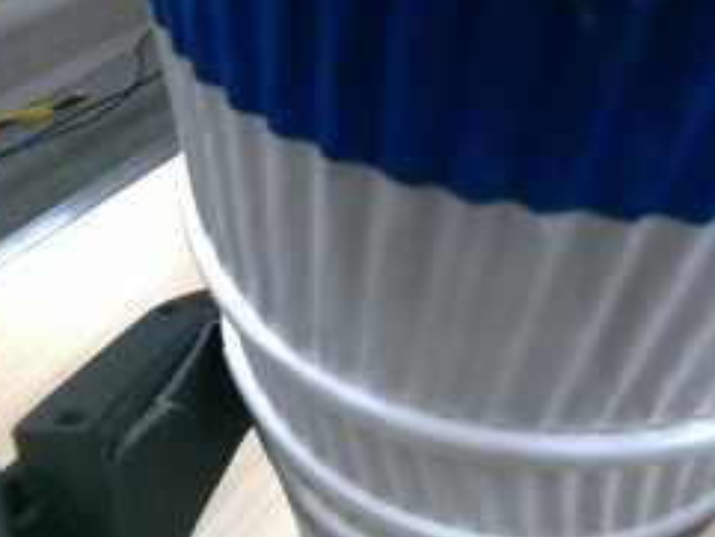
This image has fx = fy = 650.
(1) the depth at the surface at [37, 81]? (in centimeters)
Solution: 171.1
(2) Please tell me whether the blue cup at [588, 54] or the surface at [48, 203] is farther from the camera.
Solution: surface at [48, 203]
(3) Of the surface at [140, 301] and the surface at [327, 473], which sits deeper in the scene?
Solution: surface at [140, 301]
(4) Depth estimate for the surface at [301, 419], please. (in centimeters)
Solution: 6.1
